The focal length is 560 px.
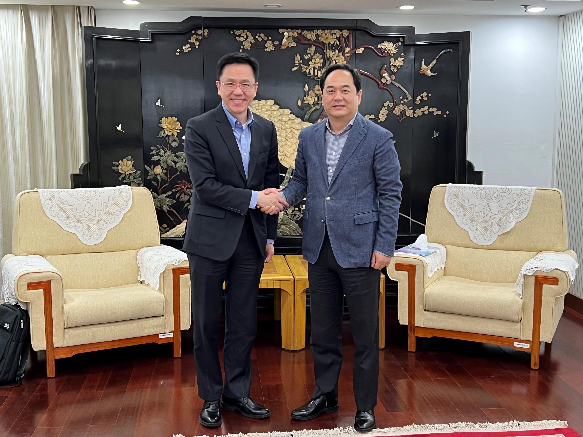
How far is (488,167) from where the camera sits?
4746 millimetres

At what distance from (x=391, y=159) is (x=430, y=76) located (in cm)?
233

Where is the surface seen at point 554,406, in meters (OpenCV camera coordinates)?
(1.30, 0.93, 2.77)

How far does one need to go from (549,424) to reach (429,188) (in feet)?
7.65

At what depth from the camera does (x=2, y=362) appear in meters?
2.98

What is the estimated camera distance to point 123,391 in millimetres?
2969

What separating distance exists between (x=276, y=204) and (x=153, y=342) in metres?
1.56

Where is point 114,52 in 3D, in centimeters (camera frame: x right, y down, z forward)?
(-129, -122, 412)

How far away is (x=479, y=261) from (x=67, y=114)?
3.25m

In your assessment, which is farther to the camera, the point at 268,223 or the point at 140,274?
the point at 140,274

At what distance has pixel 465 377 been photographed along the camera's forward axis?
314 centimetres

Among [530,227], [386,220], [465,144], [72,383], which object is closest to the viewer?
[386,220]

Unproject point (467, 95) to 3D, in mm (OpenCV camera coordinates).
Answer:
(1369, -961, 4379)

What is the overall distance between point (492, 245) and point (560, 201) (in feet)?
1.68

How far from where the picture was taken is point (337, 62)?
4.27m

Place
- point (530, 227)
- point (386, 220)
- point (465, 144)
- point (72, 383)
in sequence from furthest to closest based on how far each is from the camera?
point (465, 144), point (530, 227), point (72, 383), point (386, 220)

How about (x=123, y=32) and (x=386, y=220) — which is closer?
(x=386, y=220)

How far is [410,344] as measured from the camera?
11.7 ft

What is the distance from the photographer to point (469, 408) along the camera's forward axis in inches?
108

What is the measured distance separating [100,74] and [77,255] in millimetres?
1372

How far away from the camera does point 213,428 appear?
8.32 feet

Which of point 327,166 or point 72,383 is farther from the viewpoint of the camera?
point 72,383

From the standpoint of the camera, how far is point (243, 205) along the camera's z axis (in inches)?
94.3
